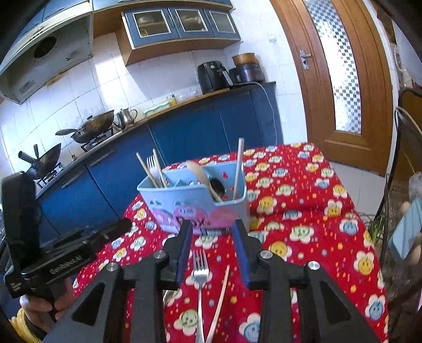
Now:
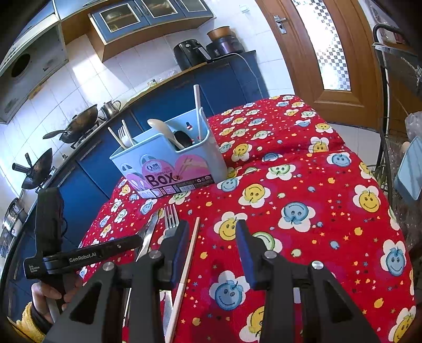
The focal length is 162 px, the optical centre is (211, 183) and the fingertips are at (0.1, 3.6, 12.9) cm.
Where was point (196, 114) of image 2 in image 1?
[236, 169]
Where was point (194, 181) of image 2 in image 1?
[222, 228]
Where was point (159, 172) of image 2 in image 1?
[191, 216]
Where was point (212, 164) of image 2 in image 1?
[243, 218]
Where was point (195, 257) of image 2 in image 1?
[226, 301]
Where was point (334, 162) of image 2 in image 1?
[345, 230]
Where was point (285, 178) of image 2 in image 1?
[305, 241]
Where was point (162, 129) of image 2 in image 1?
[199, 176]
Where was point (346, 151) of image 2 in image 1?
[355, 218]
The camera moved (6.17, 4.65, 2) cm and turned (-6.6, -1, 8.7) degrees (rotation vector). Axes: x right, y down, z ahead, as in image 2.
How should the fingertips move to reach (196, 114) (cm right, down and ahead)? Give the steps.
Match in image 1: (236, 169)
Lens distortion: small
With the camera's turn undone = (236, 169) rotated by (6.6, 1, -8.7) degrees = (235, 146)
Shift in x = 235 - 196 = 39 px
Pixels from centre = 235 - 211 = 24 px
Depth = (focal length * move right - pixels from centre * move ahead) / shift = (162 * 6.17 - 24 * 2) / 39 = (999.54 - 48) / 39 = 951.54 / 39 = 24.4 cm
Right of the camera: about -2.4 cm
Down from the camera: about -11.0 cm
From the fingertips = (right, down, depth) - fingertips = (-2.4, -11.0, 24.4) - (0.1, 3.6, 12.9) = (-2.5, -14.6, 11.5) cm
Would the fingertips close on that exact spot? no
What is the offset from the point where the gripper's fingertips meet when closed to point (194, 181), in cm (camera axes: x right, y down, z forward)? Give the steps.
Match in image 1: (222, 228)
Lens distortion: small
With the camera's turn undone = (222, 228) rotated by (6.6, 1, -8.7) degrees = (230, 206)
Shift in x = 230 - 194 = 36 px
Pixels from centre = 230 - 211 = 19 px
Depth = (focal length * move right - pixels from centre * move ahead) / shift = (162 * 6.17 - 19 * 2) / 36 = (999.54 - 38) / 36 = 961.54 / 36 = 26.7 cm
Right of the camera = (x - centre x) * depth / focal length = (194 - 211) * 26.7 / 162 = -2.8 cm
Down from the camera = (y - centre y) * depth / focal length = (181 - 183) * 26.7 / 162 = -0.3 cm
From the fingertips = (right, down, depth) - fingertips = (-2.8, -0.3, 26.7) - (0.1, 3.6, 12.9) = (-2.9, -3.9, 13.8) cm
Would the fingertips close on that exact spot? no
